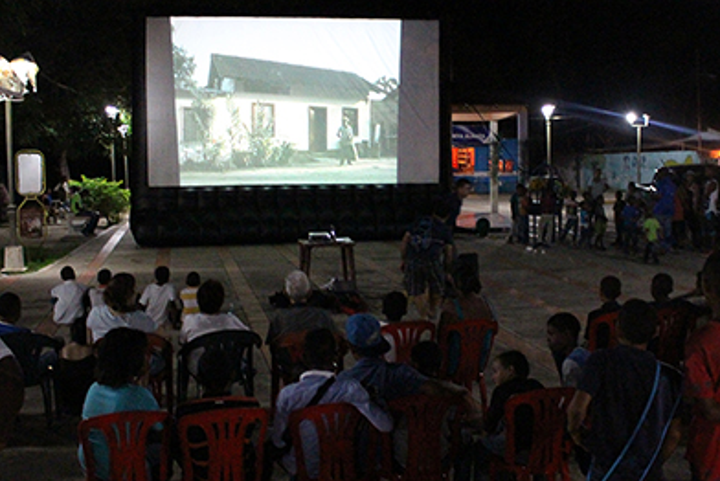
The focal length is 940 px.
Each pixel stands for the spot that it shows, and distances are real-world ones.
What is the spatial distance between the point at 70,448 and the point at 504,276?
360 inches

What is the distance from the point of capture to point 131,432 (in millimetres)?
4311

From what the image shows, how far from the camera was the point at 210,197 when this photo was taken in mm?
20521

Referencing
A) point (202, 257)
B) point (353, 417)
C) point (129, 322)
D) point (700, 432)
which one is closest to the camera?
point (700, 432)

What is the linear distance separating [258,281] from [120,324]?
773cm

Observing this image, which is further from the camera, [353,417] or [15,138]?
[15,138]

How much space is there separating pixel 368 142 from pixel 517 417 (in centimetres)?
1608

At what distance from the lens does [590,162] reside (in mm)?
41397

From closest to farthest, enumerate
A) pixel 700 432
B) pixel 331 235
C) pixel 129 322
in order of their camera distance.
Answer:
pixel 700 432 → pixel 129 322 → pixel 331 235

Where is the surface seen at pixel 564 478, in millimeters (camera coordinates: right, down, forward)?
(1010, 1174, 4569)

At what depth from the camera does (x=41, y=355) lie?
671 centimetres

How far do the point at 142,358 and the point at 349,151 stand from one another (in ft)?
52.1

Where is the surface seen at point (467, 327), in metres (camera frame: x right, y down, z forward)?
(0.75, 0.61, 6.54)

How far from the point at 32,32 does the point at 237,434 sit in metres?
24.9

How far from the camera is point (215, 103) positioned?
19685 mm

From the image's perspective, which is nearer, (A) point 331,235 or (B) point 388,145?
(A) point 331,235

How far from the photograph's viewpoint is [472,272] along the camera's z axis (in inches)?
281

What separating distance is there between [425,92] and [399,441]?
1642 centimetres

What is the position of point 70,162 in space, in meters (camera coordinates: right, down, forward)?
(-14.48, -3.93, 48.38)

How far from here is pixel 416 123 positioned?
20461 millimetres

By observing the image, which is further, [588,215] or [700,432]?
[588,215]

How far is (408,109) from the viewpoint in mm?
20424

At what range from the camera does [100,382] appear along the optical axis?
14.9ft
